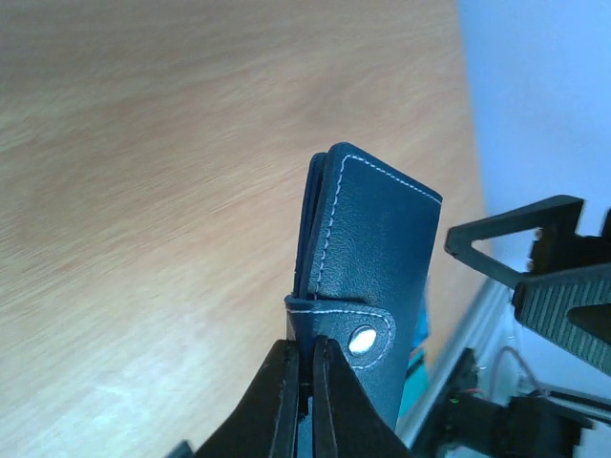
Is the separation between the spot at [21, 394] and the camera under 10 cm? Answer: no
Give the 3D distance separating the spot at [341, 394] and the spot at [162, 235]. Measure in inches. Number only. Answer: 6.9
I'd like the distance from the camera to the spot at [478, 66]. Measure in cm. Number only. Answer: 55.2
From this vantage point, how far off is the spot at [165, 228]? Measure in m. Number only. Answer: 0.215
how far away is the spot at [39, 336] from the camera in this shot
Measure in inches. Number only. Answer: 6.8
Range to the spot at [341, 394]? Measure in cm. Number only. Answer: 6.4
